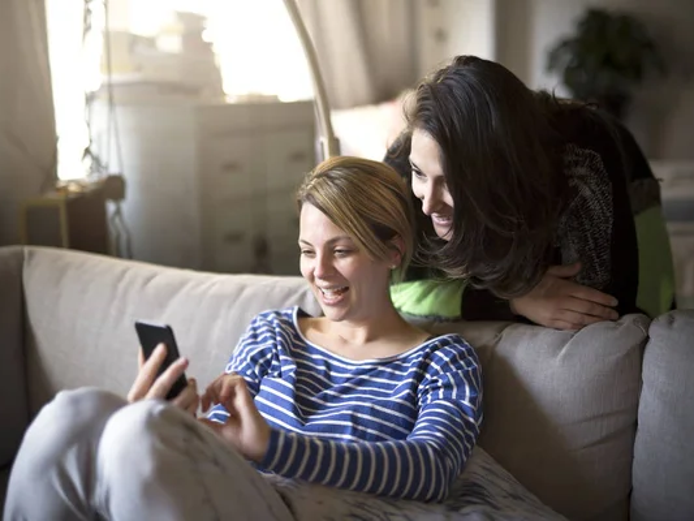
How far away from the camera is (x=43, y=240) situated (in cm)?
200

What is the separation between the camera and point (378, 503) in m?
1.07

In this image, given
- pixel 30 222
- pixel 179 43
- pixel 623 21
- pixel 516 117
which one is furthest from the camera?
pixel 623 21

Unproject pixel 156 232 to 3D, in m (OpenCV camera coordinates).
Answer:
(-0.56, -0.08, 2.48)

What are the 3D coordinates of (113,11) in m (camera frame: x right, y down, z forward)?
(-0.63, -0.67, 2.25)

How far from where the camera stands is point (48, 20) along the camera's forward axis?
6.78 ft

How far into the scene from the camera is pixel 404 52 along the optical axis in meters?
3.38

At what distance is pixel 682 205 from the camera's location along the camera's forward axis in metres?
2.68

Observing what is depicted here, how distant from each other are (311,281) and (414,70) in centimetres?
231

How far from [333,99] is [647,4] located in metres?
1.50

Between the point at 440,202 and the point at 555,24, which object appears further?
the point at 555,24

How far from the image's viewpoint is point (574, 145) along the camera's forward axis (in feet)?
4.06

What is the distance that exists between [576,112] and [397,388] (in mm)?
506

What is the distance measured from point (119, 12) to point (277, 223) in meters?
0.81

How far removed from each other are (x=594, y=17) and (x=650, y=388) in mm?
2793

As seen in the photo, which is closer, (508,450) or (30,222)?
(508,450)

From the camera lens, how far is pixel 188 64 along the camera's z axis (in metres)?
2.47

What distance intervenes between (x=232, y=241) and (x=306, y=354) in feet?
4.58

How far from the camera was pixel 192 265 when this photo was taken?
8.39 feet

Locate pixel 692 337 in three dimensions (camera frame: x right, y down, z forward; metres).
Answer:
(0.48, 0.11, 1.18)

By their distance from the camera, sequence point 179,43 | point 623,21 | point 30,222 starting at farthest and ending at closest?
point 623,21
point 179,43
point 30,222

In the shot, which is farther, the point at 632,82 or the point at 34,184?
the point at 632,82

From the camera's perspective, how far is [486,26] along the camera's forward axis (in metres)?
3.46
